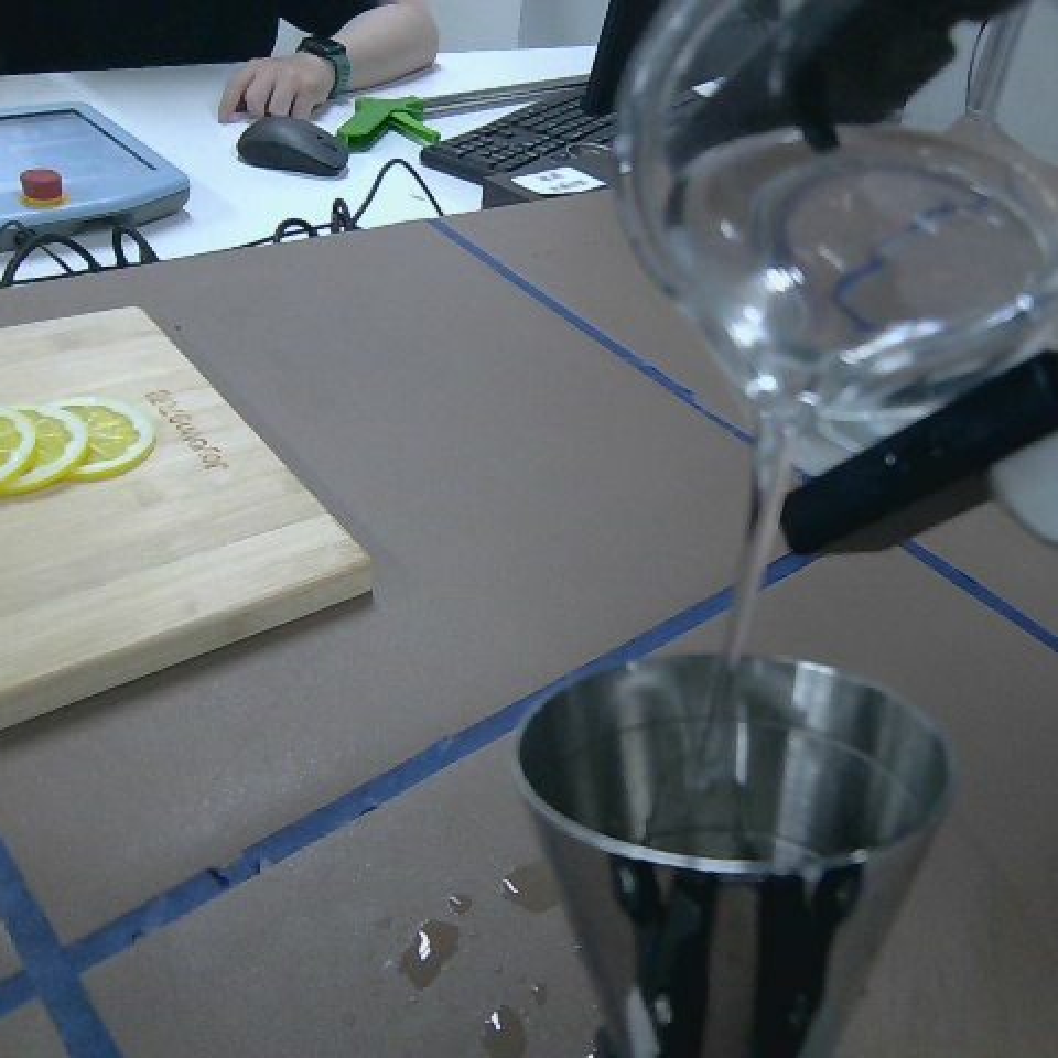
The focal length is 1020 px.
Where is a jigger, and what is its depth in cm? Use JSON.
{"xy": [730, 924], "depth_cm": 13.0}
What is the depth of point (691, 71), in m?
0.13
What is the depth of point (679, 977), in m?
0.14
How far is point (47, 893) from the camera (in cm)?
30.0
